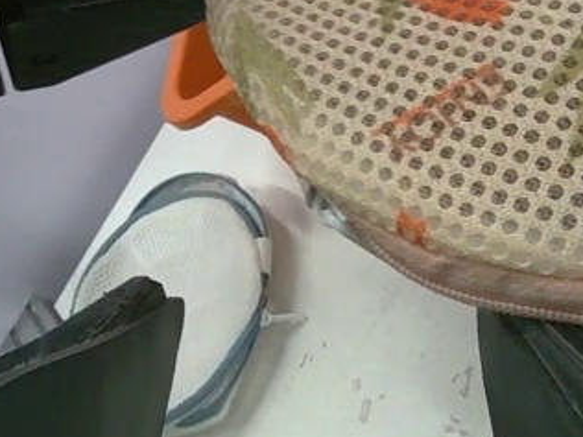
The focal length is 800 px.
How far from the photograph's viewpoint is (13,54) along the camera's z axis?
0.161m

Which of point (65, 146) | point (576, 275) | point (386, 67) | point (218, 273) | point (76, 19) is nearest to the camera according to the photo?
point (576, 275)

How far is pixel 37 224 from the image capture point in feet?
2.547

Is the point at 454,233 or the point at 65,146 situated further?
the point at 65,146

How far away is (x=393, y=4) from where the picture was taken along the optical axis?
132mm

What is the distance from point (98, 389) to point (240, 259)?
38.3cm

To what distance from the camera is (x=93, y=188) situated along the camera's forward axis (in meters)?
0.791

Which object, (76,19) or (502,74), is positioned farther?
(76,19)

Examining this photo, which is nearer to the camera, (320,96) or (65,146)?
(320,96)

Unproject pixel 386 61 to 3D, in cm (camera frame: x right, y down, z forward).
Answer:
(1.5, -2.5, 12.6)

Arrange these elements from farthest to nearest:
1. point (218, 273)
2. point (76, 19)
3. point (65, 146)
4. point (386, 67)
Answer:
point (65, 146)
point (218, 273)
point (76, 19)
point (386, 67)

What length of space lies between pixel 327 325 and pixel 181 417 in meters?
0.097

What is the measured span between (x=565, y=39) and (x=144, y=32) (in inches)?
3.56

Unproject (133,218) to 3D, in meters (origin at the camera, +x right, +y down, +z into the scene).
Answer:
(-0.108, 0.000, 0.562)

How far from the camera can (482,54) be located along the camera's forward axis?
120mm

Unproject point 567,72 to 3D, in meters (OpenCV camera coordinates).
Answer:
(0.040, -0.021, 0.113)

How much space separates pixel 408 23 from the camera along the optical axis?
0.128 m

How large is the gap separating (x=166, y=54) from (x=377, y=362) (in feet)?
1.563

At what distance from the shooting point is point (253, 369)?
1.584 feet

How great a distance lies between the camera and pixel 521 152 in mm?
110

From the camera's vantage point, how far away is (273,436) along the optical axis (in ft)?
1.452

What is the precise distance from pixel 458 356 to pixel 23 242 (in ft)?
1.721

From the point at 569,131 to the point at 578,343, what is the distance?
2.9 cm
